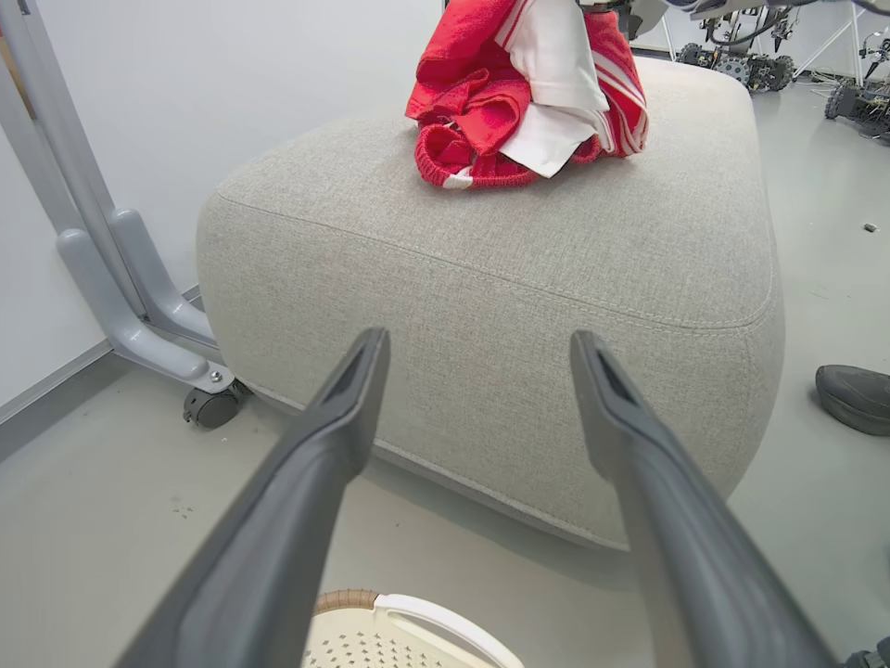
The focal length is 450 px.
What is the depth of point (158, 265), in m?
0.643
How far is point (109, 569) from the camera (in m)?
0.452
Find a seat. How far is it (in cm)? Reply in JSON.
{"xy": [521, 306], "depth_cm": 32.4}
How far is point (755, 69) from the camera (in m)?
2.119
